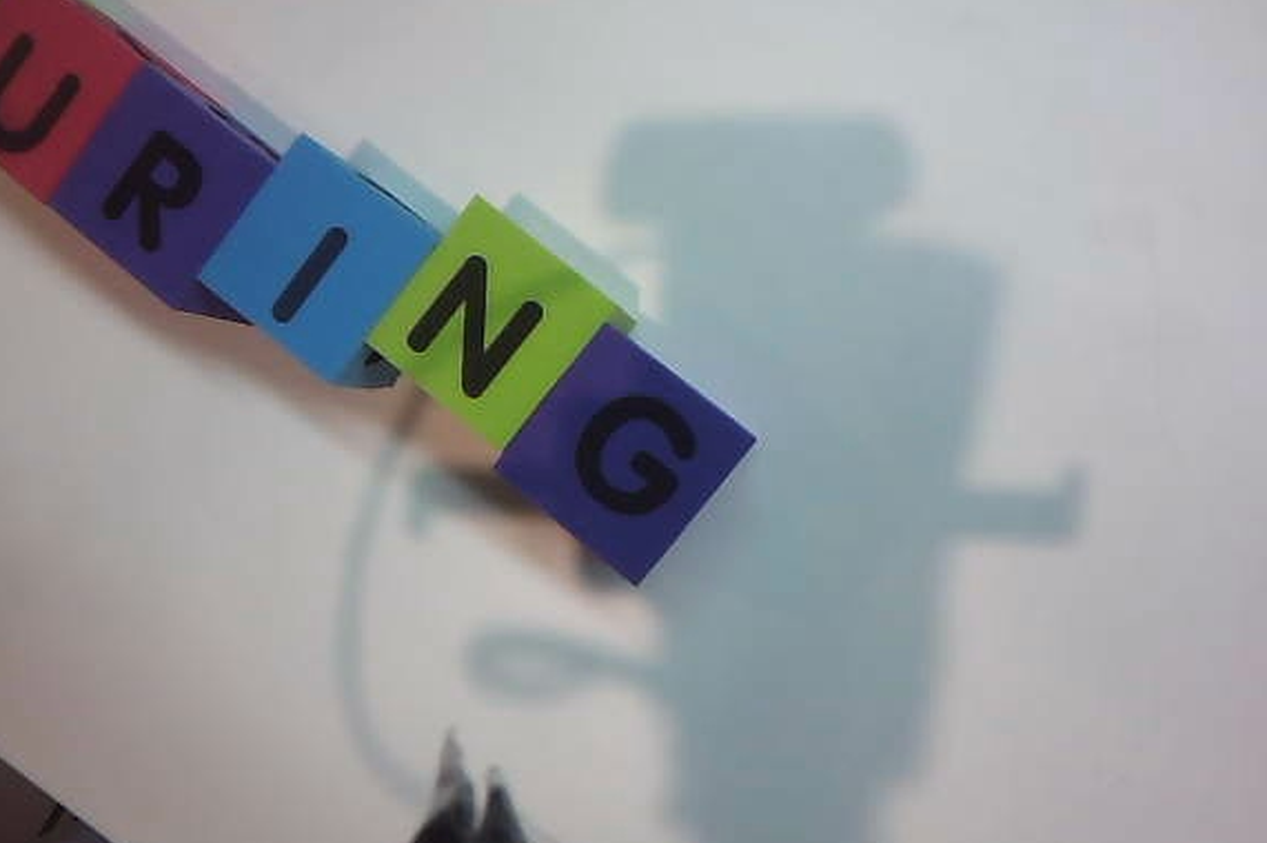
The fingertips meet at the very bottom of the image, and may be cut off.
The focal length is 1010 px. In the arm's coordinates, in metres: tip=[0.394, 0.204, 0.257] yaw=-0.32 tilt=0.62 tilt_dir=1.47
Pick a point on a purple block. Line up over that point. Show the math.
Purple block: at (624, 453)
Where the gripper would land: (660, 571)
Error right in the picture ~ -0.006 m
Error up in the picture ~ 0.036 m
Picture right, in the arm's axes = (cos(yaw), sin(yaw)) = (cos(-0.32), sin(-0.32)) = (0.949, -0.315)
Picture up, in the arm's axes = (-sin(yaw), cos(yaw)) = (0.315, 0.949)
Move = error right * picture right + error up * picture up = -0.006 * (0.949, -0.315) + 0.036 * (0.315, 0.949) = (0.006, 0.036) m
Goal = tip + move = (0.394, 0.204) + (0.006, 0.036) = (0.400, 0.240) m
Length of the move = sqrt(0.006**2 + 0.036**2) = 0.036 m
Lined up to begin with (within 0.02 m)? 0.036 >= 0.02, so no
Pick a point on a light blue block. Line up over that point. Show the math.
Light blue block: at (322, 249)
Where the gripper would land: (660, 571)
Error right in the picture ~ -0.089 m
Error up in the picture ~ 0.091 m
Picture right, in the arm's axes = (cos(yaw), sin(yaw)) = (cos(-0.32), sin(-0.32)) = (0.949, -0.315)
Picture up, in the arm's axes = (-sin(yaw), cos(yaw)) = (0.315, 0.949)
Move = error right * picture right + error up * picture up = -0.089 * (0.949, -0.315) + 0.091 * (0.315, 0.949) = (-0.056, 0.114) m
Goal = tip + move = (0.394, 0.204) + (-0.056, 0.114) = (0.338, 0.318) m
Length of the move = sqrt((-0.056)**2 + 0.114**2) = 0.127 m
Lined up to begin with (within 0.02 m)? 0.127 >= 0.02, so no
